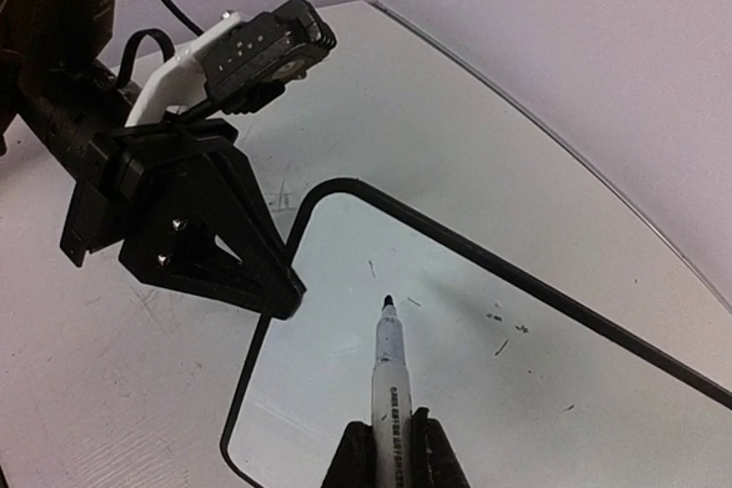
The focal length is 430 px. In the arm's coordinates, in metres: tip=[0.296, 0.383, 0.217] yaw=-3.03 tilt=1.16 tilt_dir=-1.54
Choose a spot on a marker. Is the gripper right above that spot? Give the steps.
Marker: at (390, 377)
Where the gripper would land: (400, 439)
Error right in the picture ≈ -0.002 m
Error up in the picture ≈ 0.016 m
Picture right, in the arm's axes = (cos(yaw), sin(yaw)) = (cos(-3.03), sin(-3.03)) = (-0.994, -0.111)
Picture up, in the arm's axes = (-sin(yaw), cos(yaw)) = (0.111, -0.994)
Move = error right × picture right + error up × picture up = -0.002 × (-0.994, -0.111) + 0.016 × (0.111, -0.994) = (0.004, -0.016) m
New position = tip + move = (0.296, 0.383) + (0.004, -0.016) = (0.300, 0.367) m
Distance to move = √(0.004² + (-0.016)²) = 0.016 m
Lined up (within 0.02 m)? 0.016 < 0.02, so yes
